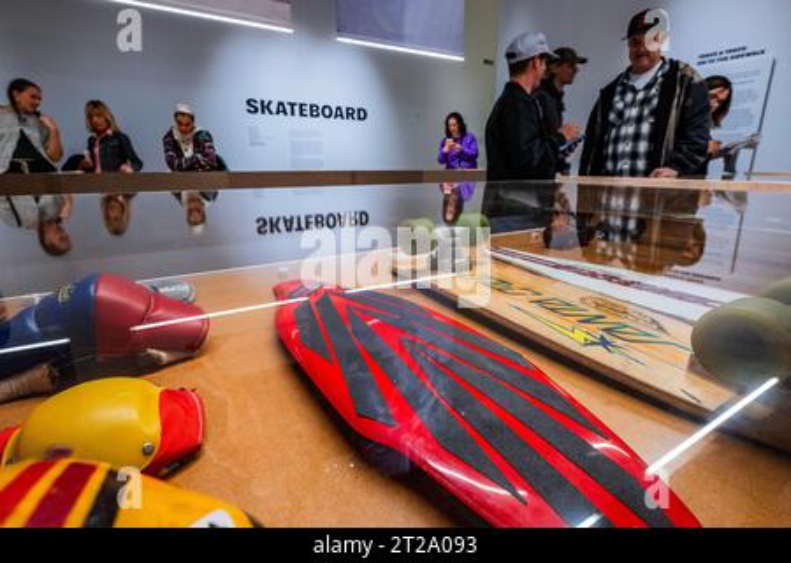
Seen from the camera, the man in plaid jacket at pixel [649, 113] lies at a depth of 2.6 m.
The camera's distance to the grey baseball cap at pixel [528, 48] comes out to 2.6 m.
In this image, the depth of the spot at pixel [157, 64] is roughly 3.7 m.
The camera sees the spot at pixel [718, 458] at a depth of 1.0 m.
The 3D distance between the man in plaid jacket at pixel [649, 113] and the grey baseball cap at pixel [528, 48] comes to 0.7 m.
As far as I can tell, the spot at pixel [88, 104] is 3.5 m from the camera.
